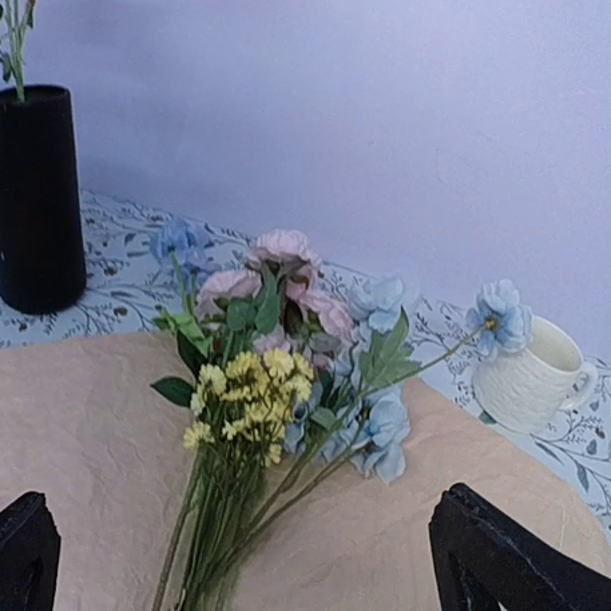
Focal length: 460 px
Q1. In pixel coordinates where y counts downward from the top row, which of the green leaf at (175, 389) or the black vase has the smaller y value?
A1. the black vase

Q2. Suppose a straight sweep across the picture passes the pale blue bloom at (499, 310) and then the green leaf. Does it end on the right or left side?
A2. left

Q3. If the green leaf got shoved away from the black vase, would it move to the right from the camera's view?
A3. yes

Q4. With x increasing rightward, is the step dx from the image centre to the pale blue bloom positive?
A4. yes

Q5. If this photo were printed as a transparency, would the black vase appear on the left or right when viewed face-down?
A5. right

